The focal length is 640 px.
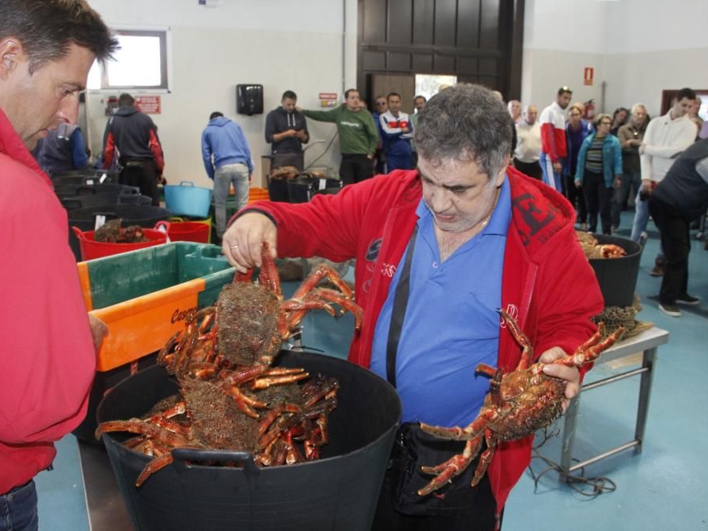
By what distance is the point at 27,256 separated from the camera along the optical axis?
973mm

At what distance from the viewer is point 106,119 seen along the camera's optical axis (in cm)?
879

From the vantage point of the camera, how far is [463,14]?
11507 mm

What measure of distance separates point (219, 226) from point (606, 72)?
29.8 feet

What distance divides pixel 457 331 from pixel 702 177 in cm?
429

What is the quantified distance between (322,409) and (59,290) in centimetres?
70

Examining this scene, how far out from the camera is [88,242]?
282cm

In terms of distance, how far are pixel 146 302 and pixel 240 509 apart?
90 cm

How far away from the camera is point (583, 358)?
1.52 meters

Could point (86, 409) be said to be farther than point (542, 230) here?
No

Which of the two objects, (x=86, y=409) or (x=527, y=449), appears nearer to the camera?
(x=86, y=409)

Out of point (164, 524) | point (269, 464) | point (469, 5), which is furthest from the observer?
point (469, 5)

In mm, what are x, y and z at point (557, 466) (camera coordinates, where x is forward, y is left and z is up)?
(3088, -970, -959)

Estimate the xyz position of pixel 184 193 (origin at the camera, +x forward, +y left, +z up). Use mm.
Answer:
(6097, 1618, 691)

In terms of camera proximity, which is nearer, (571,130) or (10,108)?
(10,108)

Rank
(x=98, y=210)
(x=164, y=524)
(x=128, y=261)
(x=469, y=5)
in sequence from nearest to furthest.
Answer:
(x=164, y=524) < (x=128, y=261) < (x=98, y=210) < (x=469, y=5)

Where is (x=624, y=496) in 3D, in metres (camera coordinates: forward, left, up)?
(2.97, -1.23, -1.05)

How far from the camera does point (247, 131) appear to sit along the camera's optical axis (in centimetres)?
972

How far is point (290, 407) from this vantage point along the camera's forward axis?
4.89 feet

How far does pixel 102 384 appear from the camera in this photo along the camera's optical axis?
173 cm

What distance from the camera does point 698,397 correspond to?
3.92 metres

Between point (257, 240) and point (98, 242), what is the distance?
1578 millimetres

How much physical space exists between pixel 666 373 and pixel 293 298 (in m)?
3.45
